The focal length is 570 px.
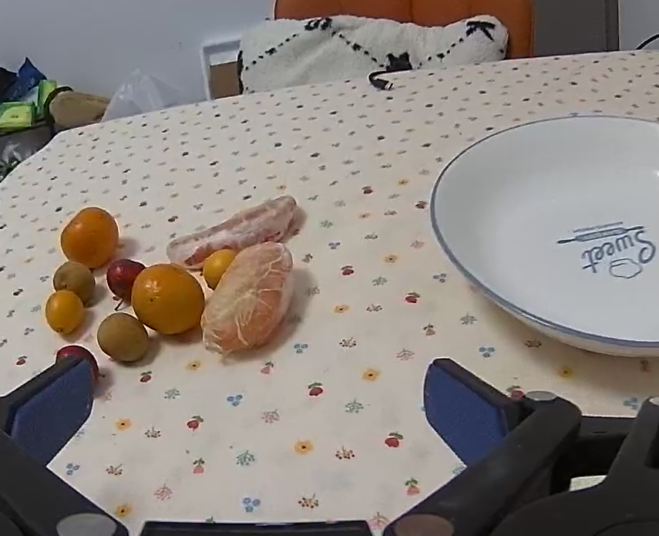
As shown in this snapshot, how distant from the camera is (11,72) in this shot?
170.8 centimetres

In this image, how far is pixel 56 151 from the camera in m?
0.571

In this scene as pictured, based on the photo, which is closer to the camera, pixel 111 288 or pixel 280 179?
pixel 111 288

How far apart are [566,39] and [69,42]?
5.452ft

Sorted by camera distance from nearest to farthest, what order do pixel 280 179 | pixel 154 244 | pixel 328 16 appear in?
1. pixel 154 244
2. pixel 280 179
3. pixel 328 16

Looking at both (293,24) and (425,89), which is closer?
(425,89)

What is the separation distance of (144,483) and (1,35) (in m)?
2.056

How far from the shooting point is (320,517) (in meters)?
0.202

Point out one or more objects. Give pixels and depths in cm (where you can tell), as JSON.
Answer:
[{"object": "red plum", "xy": [70, 351]}, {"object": "peeled pomelo", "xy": [249, 308], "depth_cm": 27.6}, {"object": "empty white plate", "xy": [616, 244], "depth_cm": 28.7}]

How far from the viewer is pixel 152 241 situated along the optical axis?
38.2 centimetres

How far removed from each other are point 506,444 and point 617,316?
0.200 meters

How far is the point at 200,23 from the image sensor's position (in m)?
1.681

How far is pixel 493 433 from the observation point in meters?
0.107

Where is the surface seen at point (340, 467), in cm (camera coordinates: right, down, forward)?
(0.6, 7.9, 22.0)

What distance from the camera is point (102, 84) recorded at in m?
1.811

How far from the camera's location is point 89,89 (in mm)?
1817

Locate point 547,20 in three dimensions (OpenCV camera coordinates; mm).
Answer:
(708, -756, 1606)

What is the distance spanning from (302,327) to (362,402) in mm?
60
